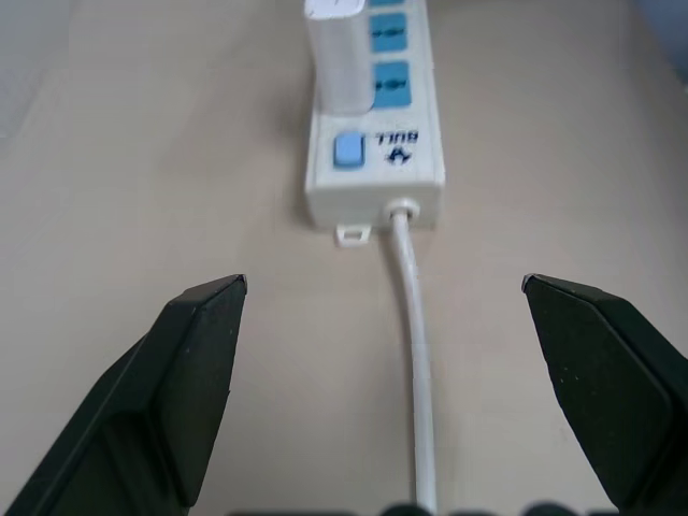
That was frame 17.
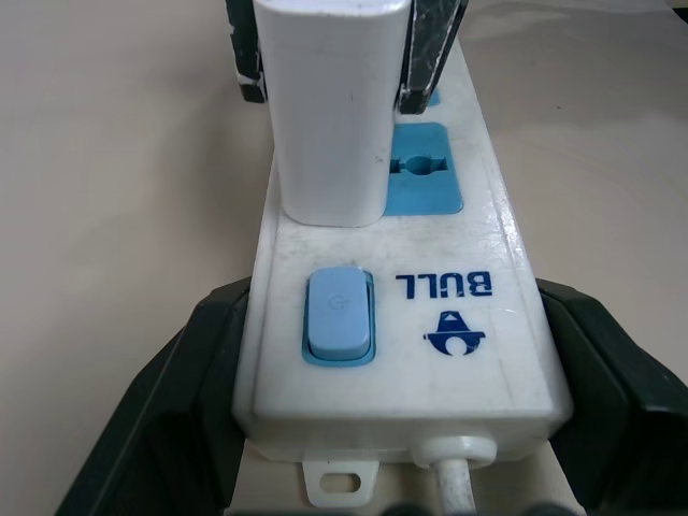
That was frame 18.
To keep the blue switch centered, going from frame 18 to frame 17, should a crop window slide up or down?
Up.
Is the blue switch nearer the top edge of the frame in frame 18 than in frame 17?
No.
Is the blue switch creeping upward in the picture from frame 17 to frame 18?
No.
